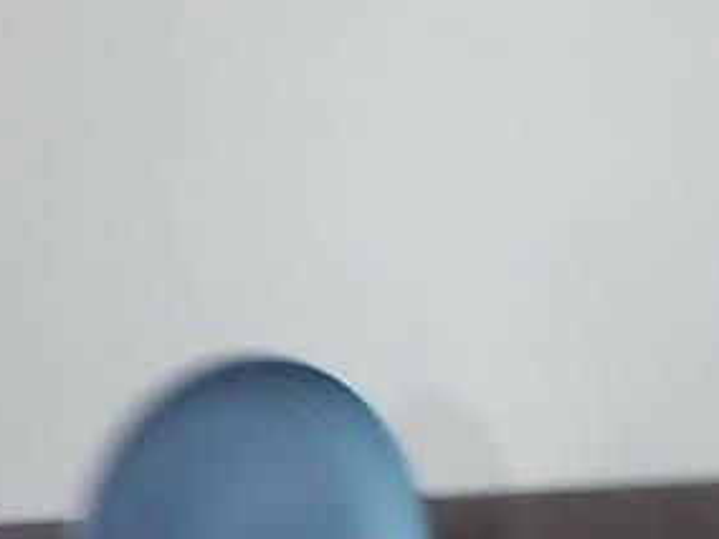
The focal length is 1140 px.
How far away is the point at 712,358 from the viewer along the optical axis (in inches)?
29.23

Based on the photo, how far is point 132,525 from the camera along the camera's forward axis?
1.714 feet

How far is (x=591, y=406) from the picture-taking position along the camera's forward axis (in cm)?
77.1

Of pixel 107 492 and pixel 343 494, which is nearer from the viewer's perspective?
pixel 107 492

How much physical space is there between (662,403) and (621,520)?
0.285 feet

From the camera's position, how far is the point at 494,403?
0.789 metres

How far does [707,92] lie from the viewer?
700mm

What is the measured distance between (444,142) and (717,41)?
18.4 centimetres

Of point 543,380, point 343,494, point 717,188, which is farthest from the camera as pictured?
point 543,380

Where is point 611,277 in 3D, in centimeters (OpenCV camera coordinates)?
(16.6, 0.5, 74.6)

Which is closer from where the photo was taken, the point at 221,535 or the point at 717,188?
the point at 221,535

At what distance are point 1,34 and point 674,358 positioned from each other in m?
0.487

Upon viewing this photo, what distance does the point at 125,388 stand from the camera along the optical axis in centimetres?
84.8

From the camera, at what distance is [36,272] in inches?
32.96

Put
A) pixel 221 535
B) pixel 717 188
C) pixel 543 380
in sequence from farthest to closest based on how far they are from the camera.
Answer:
pixel 543 380 > pixel 717 188 > pixel 221 535

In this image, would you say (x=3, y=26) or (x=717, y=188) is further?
(x=3, y=26)

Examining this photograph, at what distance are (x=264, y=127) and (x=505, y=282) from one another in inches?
7.36

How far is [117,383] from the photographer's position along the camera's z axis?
2.783ft

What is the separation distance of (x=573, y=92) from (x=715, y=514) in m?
0.288

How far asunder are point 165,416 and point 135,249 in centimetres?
29.3

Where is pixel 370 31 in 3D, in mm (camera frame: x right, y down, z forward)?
(8, -150, 738)

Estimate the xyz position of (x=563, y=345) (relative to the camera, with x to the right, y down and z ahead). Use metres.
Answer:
(0.137, 0.051, 0.765)

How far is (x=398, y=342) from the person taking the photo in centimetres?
79.5
